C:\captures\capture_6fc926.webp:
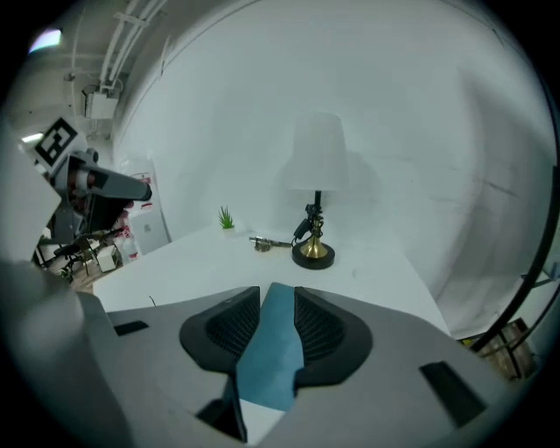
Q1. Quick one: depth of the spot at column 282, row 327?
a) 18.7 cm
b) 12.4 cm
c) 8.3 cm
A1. a) 18.7 cm

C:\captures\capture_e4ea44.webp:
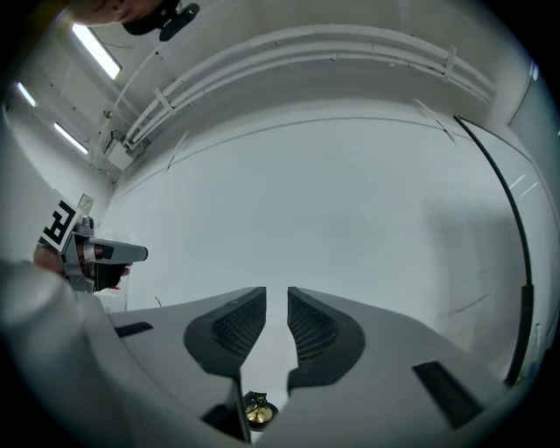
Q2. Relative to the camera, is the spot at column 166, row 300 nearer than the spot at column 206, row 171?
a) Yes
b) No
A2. a) Yes

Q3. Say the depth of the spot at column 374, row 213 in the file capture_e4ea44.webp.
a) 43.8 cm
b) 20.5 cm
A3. a) 43.8 cm

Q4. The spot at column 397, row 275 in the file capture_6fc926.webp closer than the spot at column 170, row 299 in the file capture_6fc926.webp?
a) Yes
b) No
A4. b) No

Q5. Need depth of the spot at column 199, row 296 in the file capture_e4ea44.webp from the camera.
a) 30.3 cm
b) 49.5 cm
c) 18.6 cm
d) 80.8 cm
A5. b) 49.5 cm

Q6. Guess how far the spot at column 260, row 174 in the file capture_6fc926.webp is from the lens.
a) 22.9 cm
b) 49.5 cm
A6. b) 49.5 cm

